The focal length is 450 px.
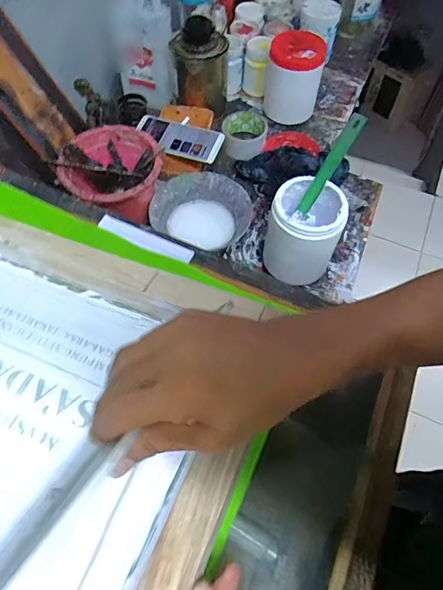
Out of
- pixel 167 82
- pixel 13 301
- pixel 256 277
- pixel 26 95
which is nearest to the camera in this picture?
pixel 13 301

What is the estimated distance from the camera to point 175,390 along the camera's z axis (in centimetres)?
24.2

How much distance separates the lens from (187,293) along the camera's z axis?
1.326 feet

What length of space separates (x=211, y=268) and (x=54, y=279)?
17.8 cm

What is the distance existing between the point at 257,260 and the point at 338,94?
18.17 inches

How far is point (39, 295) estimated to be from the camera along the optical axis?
0.463m

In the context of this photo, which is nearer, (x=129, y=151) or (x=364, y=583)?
(x=364, y=583)

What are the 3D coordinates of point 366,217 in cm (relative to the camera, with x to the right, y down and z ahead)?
(24.3, -13.2, 76.1)

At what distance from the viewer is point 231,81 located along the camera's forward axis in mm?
909

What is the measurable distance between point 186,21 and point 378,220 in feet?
4.060

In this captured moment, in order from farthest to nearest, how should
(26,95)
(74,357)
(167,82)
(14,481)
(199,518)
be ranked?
1. (167,82)
2. (26,95)
3. (74,357)
4. (14,481)
5. (199,518)

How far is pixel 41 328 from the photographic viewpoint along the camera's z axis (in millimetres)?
441

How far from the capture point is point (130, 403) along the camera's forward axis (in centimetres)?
25.8

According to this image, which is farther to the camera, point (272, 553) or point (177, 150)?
point (177, 150)

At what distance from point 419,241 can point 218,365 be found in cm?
170.3

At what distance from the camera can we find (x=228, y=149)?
0.808m

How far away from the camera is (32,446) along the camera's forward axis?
380 millimetres

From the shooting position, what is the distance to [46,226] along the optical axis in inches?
21.86

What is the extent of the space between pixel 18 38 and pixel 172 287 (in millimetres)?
521

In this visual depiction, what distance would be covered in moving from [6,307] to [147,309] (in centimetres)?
15.2

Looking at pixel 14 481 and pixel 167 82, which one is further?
pixel 167 82

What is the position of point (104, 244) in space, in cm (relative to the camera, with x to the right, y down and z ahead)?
(-14.6, -6.3, 55.0)

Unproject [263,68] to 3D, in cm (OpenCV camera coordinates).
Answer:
(8.4, -45.1, 86.4)
